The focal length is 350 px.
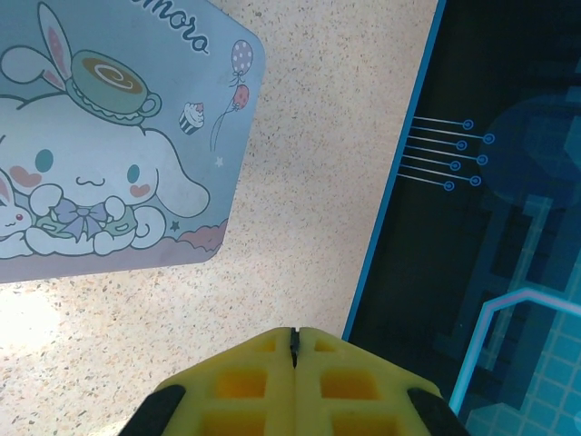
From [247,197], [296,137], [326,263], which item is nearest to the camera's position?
[247,197]

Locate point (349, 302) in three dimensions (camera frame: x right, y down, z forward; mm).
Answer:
(106, 153, 641)

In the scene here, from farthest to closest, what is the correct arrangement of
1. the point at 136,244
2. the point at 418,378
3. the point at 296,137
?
the point at 296,137, the point at 136,244, the point at 418,378

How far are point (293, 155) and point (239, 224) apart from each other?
9.8 cm

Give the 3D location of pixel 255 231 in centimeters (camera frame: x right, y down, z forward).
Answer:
(-3.5, 1.4, 36.0)

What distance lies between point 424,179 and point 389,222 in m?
0.10

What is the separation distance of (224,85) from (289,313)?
349mm

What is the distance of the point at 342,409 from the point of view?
5.8 cm

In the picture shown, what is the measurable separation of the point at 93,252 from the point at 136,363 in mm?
173

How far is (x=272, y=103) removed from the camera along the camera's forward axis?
327 millimetres

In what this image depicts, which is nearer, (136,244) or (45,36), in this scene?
(45,36)

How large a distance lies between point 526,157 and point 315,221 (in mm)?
385

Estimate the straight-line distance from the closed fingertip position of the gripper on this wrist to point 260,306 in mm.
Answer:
324

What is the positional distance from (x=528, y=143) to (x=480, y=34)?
21.2cm

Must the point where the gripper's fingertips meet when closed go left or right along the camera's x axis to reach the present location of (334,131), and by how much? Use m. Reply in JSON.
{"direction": "right", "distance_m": 0.053}

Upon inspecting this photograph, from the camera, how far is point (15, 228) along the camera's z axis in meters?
0.12

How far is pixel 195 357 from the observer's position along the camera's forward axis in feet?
1.11

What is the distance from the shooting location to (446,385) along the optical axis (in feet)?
2.05

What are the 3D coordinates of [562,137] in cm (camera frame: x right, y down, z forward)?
(42.4, -12.5, 54.5)

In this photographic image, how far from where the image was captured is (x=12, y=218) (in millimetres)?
122

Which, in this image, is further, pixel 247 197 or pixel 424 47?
pixel 424 47

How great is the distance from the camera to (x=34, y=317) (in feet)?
0.69

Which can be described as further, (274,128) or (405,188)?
(405,188)

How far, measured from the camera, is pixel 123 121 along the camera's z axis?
143 mm

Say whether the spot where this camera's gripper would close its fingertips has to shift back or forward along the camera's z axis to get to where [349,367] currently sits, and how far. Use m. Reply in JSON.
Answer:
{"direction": "back", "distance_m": 0.022}

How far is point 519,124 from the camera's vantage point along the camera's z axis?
0.58m

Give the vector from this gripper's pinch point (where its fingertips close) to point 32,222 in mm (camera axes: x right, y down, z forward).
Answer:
(-95, -33, 34)
